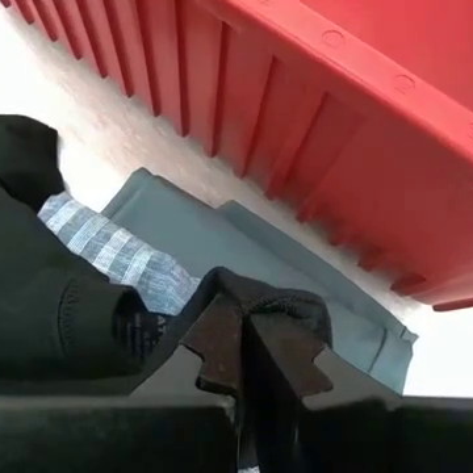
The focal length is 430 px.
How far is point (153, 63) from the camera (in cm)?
30.9
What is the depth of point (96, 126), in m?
0.405
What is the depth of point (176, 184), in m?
0.386
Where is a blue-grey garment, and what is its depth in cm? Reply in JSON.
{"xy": [166, 217], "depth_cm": 33.9}
